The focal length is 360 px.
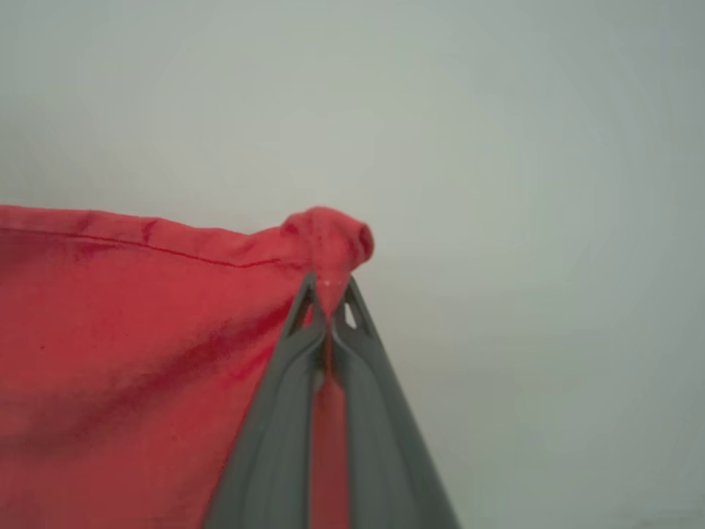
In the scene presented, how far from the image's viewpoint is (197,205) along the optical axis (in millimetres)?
295

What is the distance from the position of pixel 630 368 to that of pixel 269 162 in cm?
32.4

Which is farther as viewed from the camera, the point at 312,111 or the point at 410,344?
the point at 410,344

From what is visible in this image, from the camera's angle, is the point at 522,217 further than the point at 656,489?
No

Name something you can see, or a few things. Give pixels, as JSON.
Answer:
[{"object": "garment", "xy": [76, 330]}]

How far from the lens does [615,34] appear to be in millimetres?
262

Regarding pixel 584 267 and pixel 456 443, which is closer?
pixel 584 267

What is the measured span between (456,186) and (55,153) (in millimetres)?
345

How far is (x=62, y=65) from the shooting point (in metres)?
0.267

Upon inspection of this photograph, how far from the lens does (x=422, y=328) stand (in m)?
0.307

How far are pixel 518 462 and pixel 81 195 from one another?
18.79 inches

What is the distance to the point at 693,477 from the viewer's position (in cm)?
32.0

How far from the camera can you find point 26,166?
0.306 m

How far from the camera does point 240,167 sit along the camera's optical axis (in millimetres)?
278

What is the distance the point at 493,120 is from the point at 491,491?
34.9 cm

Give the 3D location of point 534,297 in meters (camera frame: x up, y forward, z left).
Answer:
(-0.024, 0.281, -0.137)

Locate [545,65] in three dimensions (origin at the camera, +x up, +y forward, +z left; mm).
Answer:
(141, 259, -136)

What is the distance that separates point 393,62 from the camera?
0.275 metres
